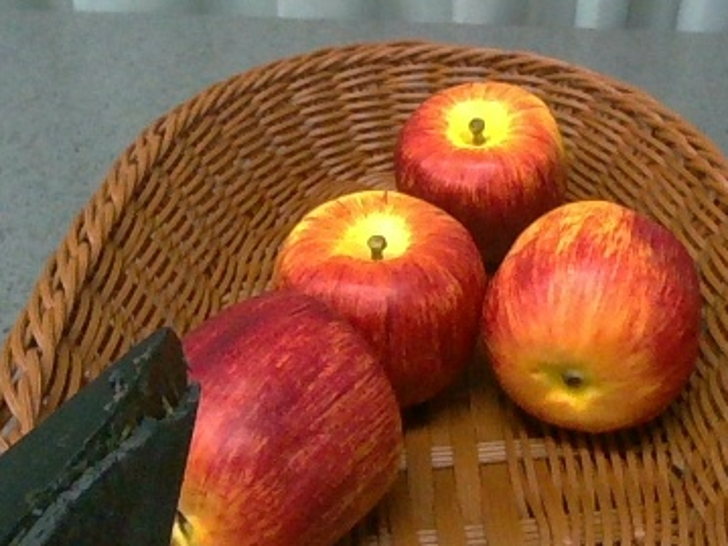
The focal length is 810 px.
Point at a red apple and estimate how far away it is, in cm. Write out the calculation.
Position in the image: (386, 258)
Opposite edges: (319, 206), (471, 353)
Apparent size = sqrt((471 - 319)^2 + (353 - 206)^2) = 211 px
Actual size: about 6.8 cm
Distance from the camera = focal length * actual size / apparent size = 810 * 6.8 / 211 = 26.1 cm
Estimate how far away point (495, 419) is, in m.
0.27
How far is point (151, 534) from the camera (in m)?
0.09
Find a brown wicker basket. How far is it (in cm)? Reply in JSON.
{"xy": [724, 522], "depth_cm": 22.5}
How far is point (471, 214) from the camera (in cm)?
30.2
